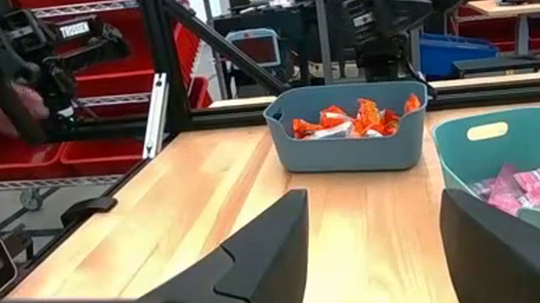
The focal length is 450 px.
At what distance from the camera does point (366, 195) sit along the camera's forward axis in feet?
1.627

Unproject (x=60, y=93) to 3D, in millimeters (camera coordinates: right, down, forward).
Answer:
(-378, -108, 873)

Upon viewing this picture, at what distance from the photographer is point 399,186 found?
50.2cm

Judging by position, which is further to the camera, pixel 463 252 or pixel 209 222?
pixel 209 222

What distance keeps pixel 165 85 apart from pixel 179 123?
7.6cm

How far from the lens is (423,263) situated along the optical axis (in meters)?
0.373

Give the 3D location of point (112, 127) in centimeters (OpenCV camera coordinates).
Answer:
(-28.5, -4.5, 87.3)

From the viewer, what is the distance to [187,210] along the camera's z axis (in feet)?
1.774

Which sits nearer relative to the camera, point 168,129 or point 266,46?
point 168,129

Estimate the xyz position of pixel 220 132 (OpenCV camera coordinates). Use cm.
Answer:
(-8.1, -3.5, 79.4)

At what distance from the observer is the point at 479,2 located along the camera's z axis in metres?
3.372

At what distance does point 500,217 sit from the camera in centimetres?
8.3

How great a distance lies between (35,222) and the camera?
2.738 meters

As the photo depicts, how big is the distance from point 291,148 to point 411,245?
21.5 cm

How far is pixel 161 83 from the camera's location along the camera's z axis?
791 millimetres

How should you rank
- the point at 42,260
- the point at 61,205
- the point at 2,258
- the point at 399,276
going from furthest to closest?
the point at 61,205, the point at 42,260, the point at 2,258, the point at 399,276

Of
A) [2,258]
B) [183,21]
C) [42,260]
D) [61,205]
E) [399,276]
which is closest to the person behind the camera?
[399,276]

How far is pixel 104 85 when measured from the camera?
1.929m

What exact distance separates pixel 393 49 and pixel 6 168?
90.41 inches

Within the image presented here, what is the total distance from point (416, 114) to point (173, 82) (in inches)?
18.19

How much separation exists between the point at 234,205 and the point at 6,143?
234.9 cm

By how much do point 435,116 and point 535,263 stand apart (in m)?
0.681

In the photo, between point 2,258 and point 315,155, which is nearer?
point 2,258
